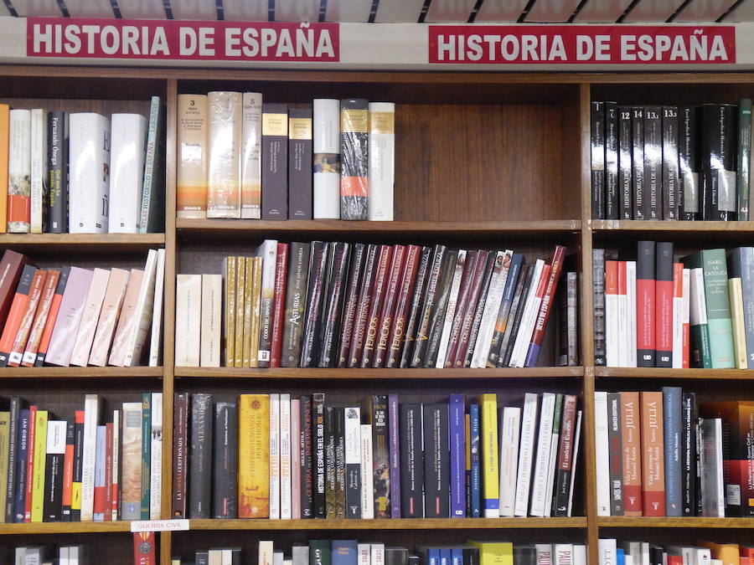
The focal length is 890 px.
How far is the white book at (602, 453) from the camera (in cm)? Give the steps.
Endpoints: (600, 391), (603, 516)
Actual size ≈ 32.2 cm
Apparent size = √((603 − 600)² + (516 − 391)²) = 125 px
Depth = focal length × actual size ÷ apparent size = 890 × 32.2 ÷ 125 = 229.3 cm
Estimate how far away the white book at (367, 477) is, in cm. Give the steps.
Endpoints: (367, 424), (367, 519)
Actual size ≈ 24.1 cm
Apparent size = 519 − 424 = 95 px
Depth = focal length × actual size ÷ apparent size = 890 × 24.1 ÷ 95 = 225.8 cm
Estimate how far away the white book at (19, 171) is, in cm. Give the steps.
Endpoints: (20, 109), (18, 233)
Actual size ≈ 32.0 cm
Apparent size = √((20 − 18)² + (233 − 109)²) = 124 px
Depth = focal length × actual size ÷ apparent size = 890 × 32.0 ÷ 124 = 229.7 cm
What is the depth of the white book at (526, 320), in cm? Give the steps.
Endpoints: (541, 259), (515, 367)
Actual size ≈ 29.3 cm
Apparent size = √((541 − 515)² + (367 − 259)²) = 111 px
Depth = focal length × actual size ÷ apparent size = 890 × 29.3 ÷ 111 = 234.9 cm
